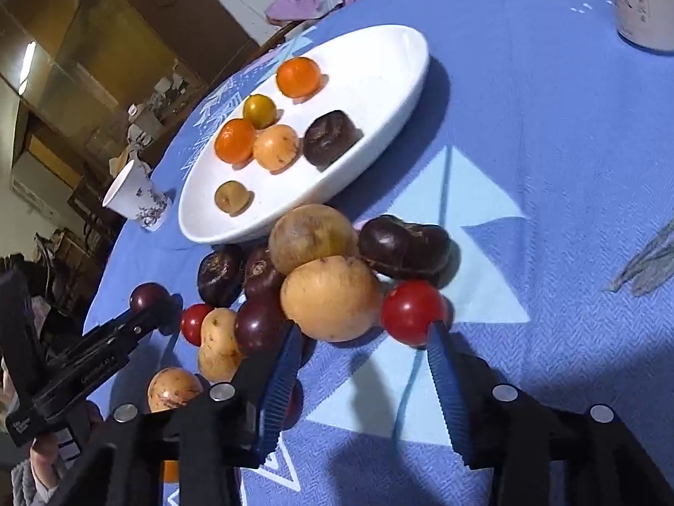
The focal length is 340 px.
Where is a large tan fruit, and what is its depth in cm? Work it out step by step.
Location: (333, 299)
Edges: (313, 261), (353, 339)
Span in the image = √((353 - 313)² + (339 - 261)²) = 88 px
Physical span ≈ 3.9 cm
Depth = focal length × physical span / span in the image = 340 × 3.9 / 88 = 15.1 cm
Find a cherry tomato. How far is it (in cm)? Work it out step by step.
Location: (412, 312)
Edges: (388, 334), (439, 291)
Span in the image = √((439 - 388)² + (334 - 291)²) = 67 px
Physical span ≈ 2.7 cm
Depth = focal length × physical span / span in the image = 340 × 2.7 / 67 = 13.7 cm
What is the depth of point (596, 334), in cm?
10.6
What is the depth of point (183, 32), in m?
0.965
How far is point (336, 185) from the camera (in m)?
0.187
